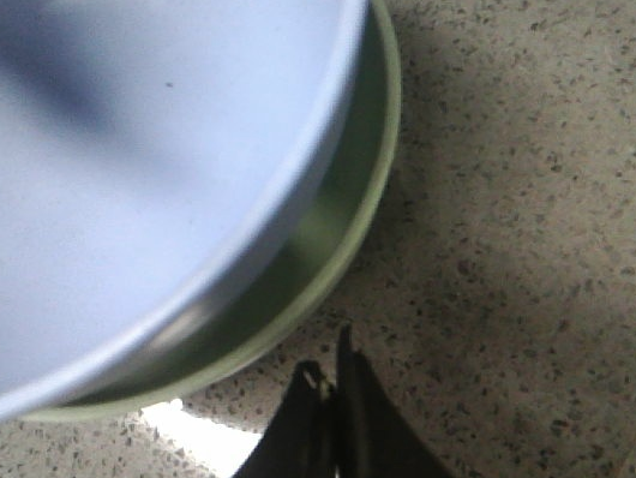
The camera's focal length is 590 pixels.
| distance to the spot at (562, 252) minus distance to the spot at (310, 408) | 7.0cm |
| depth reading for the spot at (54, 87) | 15.7cm |
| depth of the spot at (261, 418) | 16.2cm |
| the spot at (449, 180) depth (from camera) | 17.4cm |
